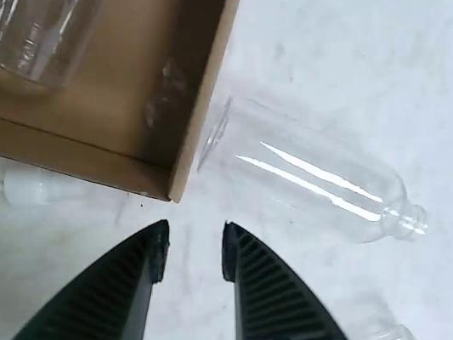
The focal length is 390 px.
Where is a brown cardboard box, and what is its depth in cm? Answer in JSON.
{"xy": [86, 132], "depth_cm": 20.4}
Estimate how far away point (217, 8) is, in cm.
18.4
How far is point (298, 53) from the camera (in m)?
0.188
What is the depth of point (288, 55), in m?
0.189
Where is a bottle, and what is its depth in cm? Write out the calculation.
Pixel: (280, 166)
Edges: (209, 136), (424, 234)
Span in the image = √((424 - 209)² + (234 - 136)²) = 236 px
Physical span ≈ 12.8 cm
Distance = focal length × physical span / span in the image = 390 × 12.8 / 236 = 21.2 cm
